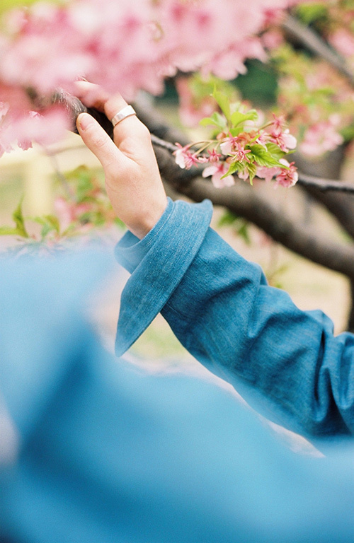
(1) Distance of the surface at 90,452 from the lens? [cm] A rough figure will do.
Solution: 57 centimetres.
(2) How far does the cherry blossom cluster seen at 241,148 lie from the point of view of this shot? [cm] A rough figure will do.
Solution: 62 centimetres.
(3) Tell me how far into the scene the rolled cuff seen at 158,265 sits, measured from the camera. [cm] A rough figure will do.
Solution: 61 centimetres.
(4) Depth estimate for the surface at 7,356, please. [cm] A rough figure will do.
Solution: 59 centimetres.
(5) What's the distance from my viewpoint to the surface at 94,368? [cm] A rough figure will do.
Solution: 63 centimetres.
